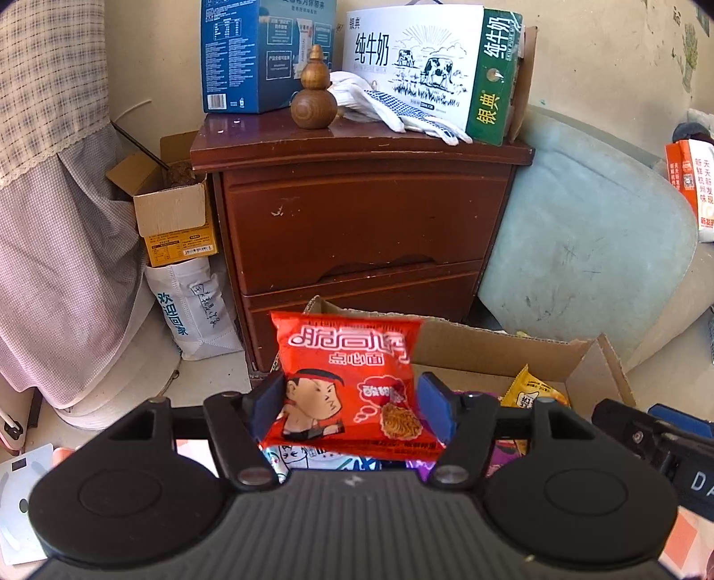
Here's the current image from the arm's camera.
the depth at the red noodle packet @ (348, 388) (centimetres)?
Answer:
12.8 centimetres
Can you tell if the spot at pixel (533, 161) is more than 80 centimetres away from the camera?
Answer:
no
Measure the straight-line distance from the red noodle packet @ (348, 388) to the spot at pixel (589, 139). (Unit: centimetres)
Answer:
47.6 centimetres
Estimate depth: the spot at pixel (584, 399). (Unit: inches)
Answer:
10.3 inches
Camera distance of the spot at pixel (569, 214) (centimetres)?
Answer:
40.0 centimetres
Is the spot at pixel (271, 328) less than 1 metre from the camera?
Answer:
yes
